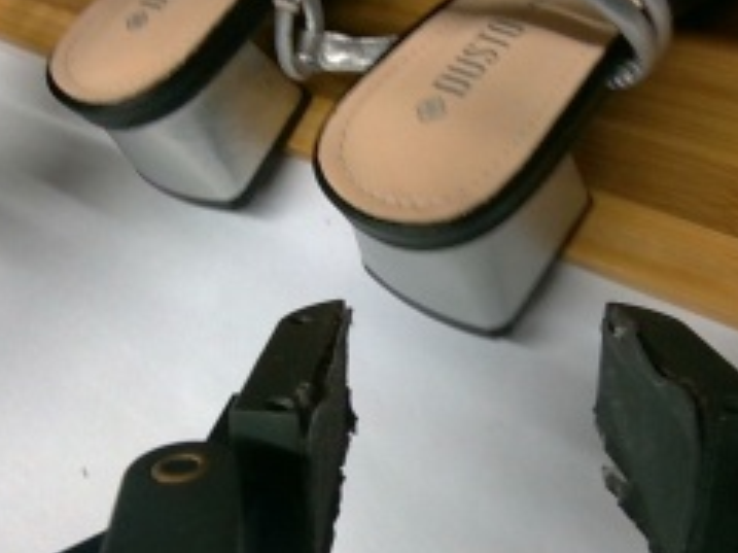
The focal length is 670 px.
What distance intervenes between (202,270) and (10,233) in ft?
0.319

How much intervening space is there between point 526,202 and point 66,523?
17.6cm

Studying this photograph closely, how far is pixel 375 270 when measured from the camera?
0.184 meters

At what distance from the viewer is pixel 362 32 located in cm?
24.9

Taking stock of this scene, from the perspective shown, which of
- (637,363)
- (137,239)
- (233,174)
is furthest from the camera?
(137,239)

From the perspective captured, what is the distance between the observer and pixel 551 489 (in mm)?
168

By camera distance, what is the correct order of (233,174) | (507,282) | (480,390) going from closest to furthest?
(507,282) < (480,390) < (233,174)

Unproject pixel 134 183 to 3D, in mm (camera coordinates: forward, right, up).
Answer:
(266, -89, 35)

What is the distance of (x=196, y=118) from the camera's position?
0.638 ft

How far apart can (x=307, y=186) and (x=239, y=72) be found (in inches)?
1.90

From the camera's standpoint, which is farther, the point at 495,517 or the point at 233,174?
the point at 233,174

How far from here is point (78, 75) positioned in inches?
7.71

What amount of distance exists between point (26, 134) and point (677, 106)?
10.24 inches

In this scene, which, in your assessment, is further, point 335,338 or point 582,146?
point 582,146

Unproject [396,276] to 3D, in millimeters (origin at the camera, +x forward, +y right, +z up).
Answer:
(174, 8, 0)

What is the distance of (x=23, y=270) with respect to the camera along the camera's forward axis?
10.57 inches

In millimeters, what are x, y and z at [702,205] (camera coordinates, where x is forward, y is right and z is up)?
(178, 91, 19)

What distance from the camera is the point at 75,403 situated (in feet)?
0.768

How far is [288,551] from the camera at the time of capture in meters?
0.075

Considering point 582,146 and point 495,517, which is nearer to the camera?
point 495,517

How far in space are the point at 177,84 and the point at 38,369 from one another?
12.3 centimetres

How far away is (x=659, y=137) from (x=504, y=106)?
68 mm

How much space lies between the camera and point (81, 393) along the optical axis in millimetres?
235
